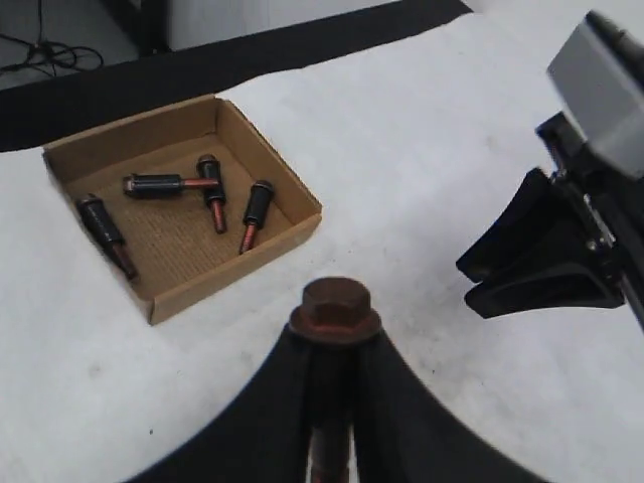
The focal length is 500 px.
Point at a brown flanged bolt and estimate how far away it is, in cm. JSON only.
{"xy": [336, 316], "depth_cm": 10.6}
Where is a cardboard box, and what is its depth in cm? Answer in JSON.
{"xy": [184, 262], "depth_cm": 39.1}
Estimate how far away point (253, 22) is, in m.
1.17
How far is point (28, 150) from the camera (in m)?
0.41
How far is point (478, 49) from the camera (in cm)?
72.1
